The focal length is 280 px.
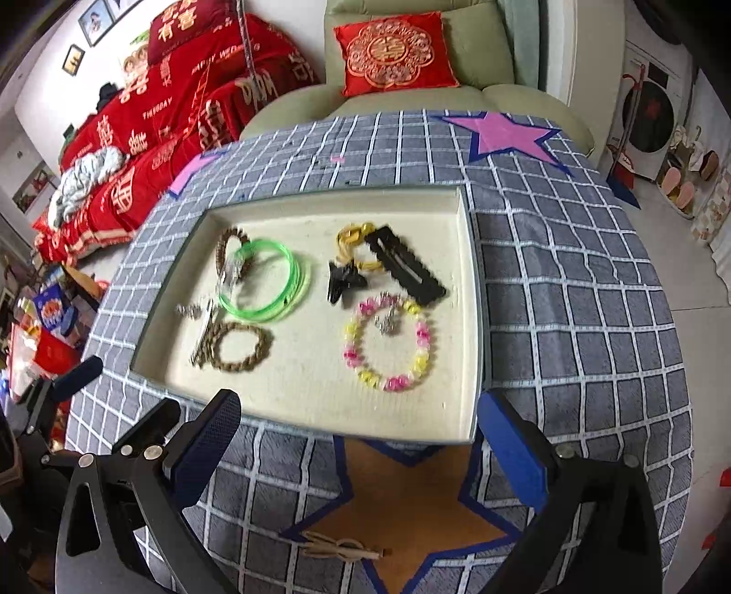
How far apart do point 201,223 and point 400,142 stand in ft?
0.928

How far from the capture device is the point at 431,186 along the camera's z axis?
230 millimetres

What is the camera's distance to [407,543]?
132mm

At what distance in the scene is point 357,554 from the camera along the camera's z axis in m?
0.131

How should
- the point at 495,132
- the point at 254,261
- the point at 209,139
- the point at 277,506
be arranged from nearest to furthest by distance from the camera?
1. the point at 277,506
2. the point at 254,261
3. the point at 495,132
4. the point at 209,139

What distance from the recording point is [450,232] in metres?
0.240

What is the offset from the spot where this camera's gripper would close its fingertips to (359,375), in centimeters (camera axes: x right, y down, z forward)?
(0.0, 0.7, 6.2)

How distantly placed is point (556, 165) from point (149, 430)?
1.616 ft

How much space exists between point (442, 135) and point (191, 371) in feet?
1.400

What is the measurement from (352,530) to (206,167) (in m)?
0.602

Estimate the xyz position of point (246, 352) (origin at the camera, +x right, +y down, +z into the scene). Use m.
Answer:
(-0.092, 0.034, 0.218)

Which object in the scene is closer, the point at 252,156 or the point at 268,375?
the point at 268,375

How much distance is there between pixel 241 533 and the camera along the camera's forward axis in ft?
0.484

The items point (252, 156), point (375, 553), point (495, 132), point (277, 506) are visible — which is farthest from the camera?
point (252, 156)

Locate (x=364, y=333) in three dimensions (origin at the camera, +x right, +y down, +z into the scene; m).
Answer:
(0.005, 0.015, 0.207)

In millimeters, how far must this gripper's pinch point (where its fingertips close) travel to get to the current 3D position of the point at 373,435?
62

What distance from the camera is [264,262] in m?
0.263

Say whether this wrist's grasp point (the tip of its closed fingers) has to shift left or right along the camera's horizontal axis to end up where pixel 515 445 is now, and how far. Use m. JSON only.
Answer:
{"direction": "right", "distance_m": 0.050}

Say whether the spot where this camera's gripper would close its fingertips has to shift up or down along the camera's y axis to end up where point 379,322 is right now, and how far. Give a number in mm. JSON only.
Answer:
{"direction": "up", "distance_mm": 29}

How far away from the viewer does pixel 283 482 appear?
0.544 ft

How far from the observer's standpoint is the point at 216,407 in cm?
8.9

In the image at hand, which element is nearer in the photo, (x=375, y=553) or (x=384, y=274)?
(x=375, y=553)

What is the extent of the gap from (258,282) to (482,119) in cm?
42.7

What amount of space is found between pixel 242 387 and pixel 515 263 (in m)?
0.249

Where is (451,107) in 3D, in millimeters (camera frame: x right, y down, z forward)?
(258, -565, 591)

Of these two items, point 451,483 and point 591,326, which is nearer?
point 451,483

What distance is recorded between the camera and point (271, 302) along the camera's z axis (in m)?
0.218
